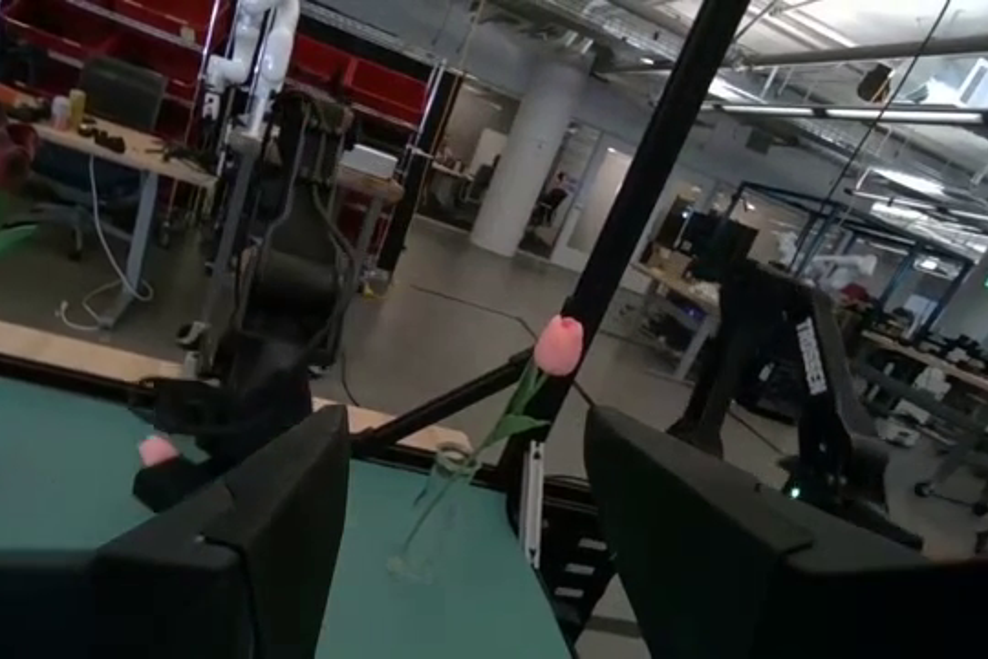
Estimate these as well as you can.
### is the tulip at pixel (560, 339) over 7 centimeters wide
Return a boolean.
False

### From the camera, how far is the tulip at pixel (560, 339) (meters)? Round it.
0.45 meters.

